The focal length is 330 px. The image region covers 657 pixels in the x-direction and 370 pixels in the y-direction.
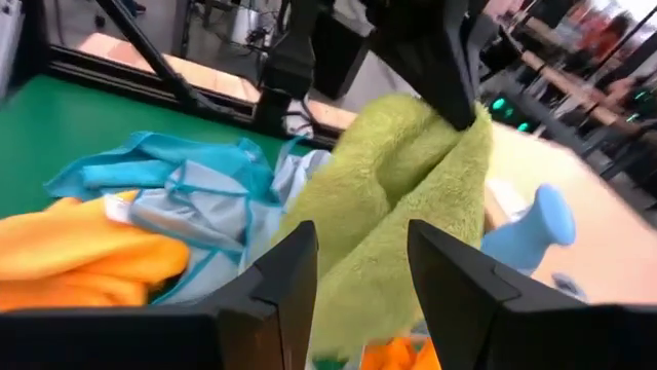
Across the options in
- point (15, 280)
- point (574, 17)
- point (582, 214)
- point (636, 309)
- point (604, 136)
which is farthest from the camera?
point (574, 17)

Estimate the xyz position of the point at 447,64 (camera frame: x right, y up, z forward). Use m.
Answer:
(0.068, 0.068, 0.188)

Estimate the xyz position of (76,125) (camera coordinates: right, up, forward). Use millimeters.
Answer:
(-352, 81, 463)

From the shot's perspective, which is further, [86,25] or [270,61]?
[86,25]

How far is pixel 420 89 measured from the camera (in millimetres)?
195

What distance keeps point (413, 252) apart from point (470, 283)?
0.032 m

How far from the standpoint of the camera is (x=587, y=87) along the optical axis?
9.669 ft

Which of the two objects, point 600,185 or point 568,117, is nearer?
point 600,185

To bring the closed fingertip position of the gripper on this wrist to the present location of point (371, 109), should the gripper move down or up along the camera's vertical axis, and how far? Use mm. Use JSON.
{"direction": "up", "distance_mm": 63}

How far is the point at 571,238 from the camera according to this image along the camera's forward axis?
307mm

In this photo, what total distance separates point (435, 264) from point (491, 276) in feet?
0.054

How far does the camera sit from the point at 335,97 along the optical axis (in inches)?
101.41

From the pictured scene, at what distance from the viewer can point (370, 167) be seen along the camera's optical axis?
17.7 centimetres

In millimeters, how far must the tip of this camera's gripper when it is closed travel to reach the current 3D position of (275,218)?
319

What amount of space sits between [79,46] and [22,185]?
1.060ft

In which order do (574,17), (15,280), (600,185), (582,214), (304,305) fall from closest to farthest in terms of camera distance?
(304,305), (15,280), (582,214), (600,185), (574,17)

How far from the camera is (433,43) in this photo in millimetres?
194

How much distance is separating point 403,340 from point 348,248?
7.64 inches

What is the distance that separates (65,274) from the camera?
0.286 m

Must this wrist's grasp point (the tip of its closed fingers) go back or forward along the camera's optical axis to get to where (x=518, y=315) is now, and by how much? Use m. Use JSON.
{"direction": "back", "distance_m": 0.056}

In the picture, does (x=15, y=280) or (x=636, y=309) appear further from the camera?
(x=15, y=280)

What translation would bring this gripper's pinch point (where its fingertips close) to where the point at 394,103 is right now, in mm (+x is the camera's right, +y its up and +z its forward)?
(28, 65, 83)

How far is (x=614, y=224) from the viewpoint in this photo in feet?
3.049

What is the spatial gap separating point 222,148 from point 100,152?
16.1 centimetres

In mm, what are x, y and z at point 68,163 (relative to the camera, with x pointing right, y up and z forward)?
(-326, 25, 415)

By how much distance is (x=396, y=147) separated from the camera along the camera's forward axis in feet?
0.602

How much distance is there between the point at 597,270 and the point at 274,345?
2.914 ft
